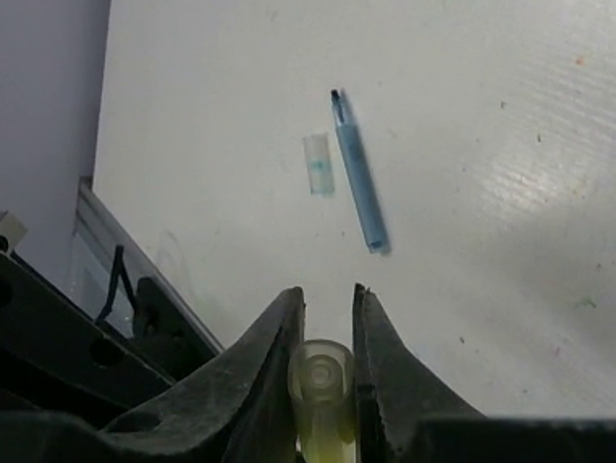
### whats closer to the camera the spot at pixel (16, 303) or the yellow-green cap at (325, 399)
The yellow-green cap at (325, 399)

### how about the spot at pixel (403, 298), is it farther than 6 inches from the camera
Yes

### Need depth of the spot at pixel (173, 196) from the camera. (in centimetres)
Around 60.0 centimetres

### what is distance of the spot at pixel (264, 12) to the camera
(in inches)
Around 18.1 inches

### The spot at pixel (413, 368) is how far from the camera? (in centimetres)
Around 9.7 centimetres

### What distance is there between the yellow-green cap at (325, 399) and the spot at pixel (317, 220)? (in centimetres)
Around 31.1 centimetres

